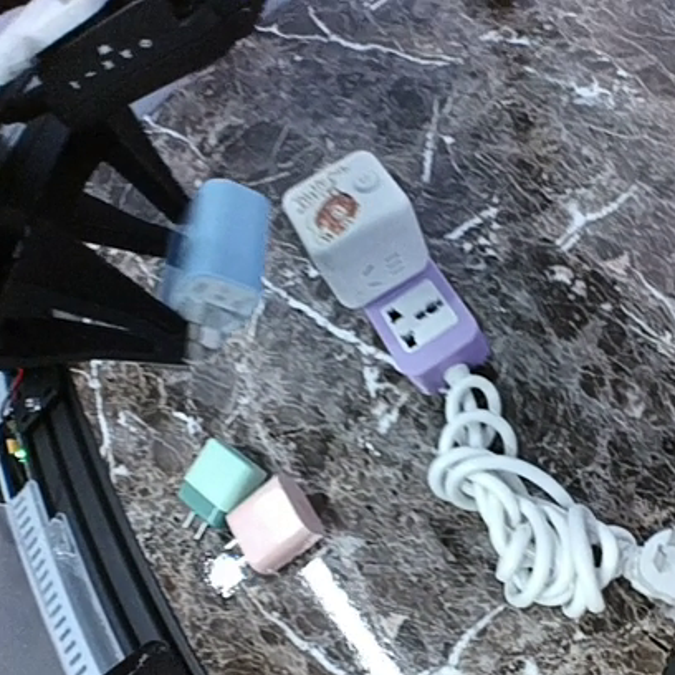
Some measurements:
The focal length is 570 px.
Prompt: From the camera's view, which side of the purple power strip faces away from the pink plug near (277, 526), right or left, so a sideways reach there won't hit the pink plug near (277, 526)?
Response: right

Prompt: From the camera's spot, on which side of the green plug near (222, 478) should I tell someone to look for the purple power strip, left or right?
Response: right

Prompt: If the camera had to dodge the green plug near (222, 478), which way should it dodge, left or right?
Response: right

